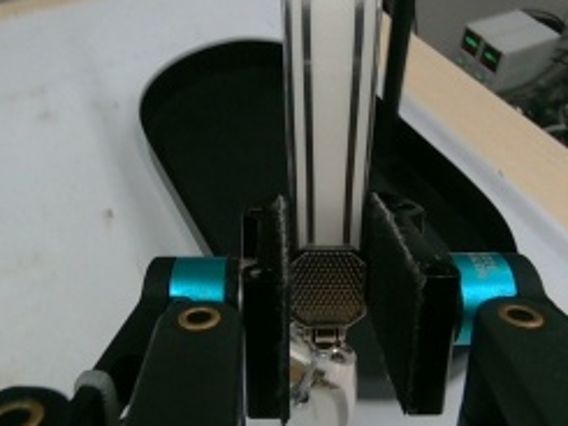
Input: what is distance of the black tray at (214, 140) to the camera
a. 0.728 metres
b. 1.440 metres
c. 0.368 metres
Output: c
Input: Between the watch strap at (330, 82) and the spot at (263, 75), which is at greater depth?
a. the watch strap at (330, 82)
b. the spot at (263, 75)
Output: b
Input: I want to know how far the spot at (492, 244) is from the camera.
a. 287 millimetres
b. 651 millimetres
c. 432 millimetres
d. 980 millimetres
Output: a
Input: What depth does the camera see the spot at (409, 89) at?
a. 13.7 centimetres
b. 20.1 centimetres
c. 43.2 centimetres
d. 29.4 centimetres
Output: c
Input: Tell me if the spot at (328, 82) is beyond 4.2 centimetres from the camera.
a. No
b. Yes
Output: b
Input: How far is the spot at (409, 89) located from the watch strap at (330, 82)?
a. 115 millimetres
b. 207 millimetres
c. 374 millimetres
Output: c
